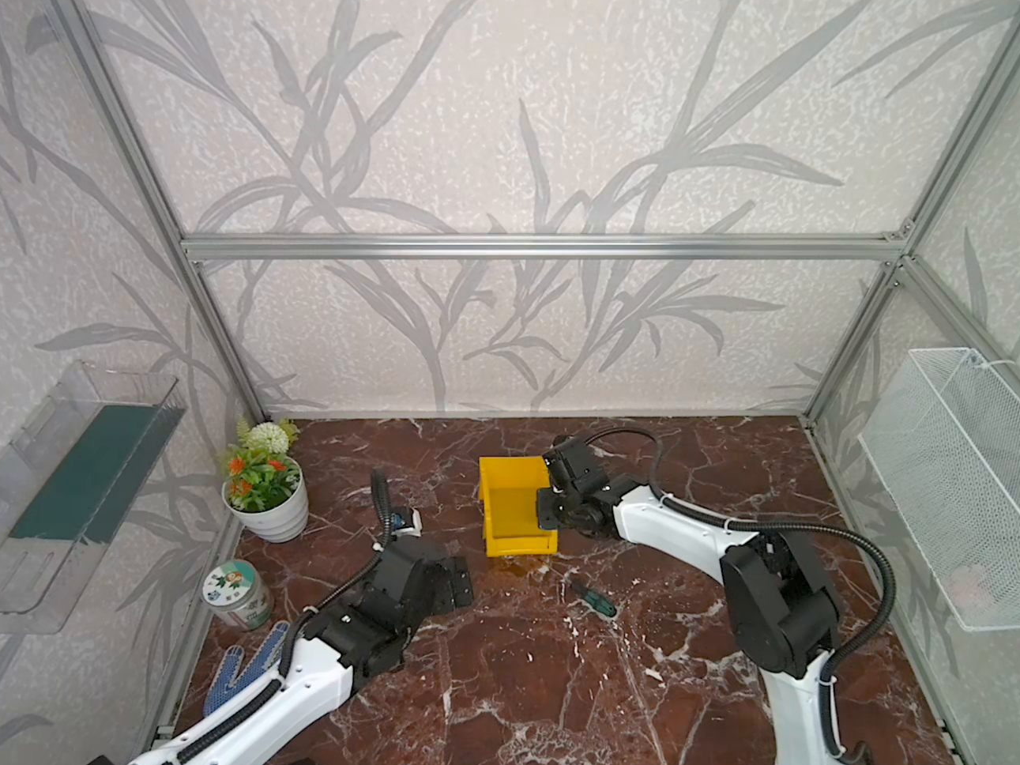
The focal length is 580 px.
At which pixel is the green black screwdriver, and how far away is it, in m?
(602, 601), 0.943 m
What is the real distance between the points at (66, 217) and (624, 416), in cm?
97.7
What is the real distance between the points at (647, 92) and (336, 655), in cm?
82.8
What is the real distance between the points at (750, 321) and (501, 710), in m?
0.83
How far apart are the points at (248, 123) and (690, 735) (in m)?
1.08
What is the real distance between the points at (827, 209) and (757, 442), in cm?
44.6
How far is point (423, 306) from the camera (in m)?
1.08
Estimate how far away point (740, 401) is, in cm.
127.0
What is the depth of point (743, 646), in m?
0.58
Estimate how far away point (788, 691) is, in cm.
57.8
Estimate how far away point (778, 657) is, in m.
0.55
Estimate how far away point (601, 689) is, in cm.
87.3
